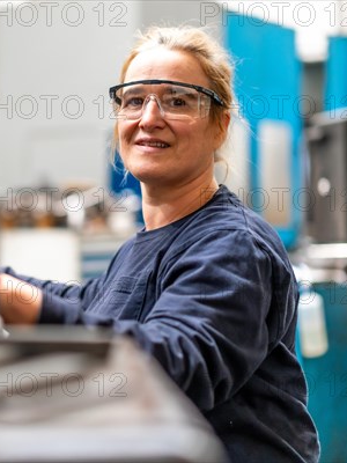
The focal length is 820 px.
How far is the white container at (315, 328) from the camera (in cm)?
237.9
